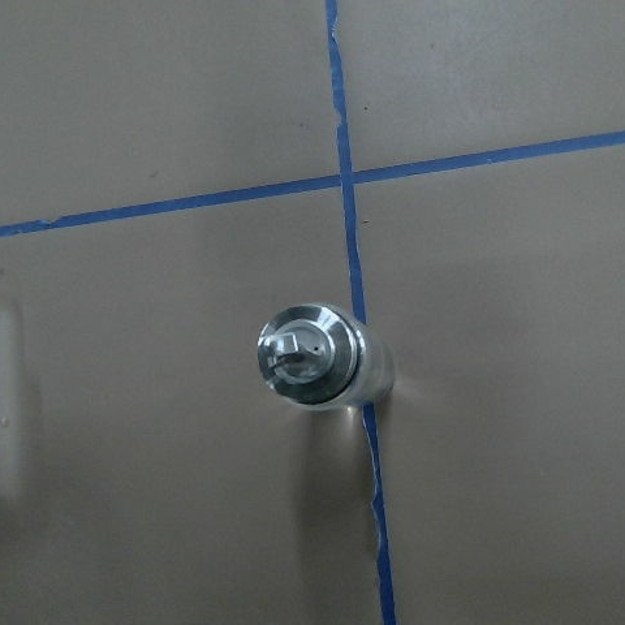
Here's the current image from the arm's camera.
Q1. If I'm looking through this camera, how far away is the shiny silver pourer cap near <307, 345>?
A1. roughly 30.1 cm

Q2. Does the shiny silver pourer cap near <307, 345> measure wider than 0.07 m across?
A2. no

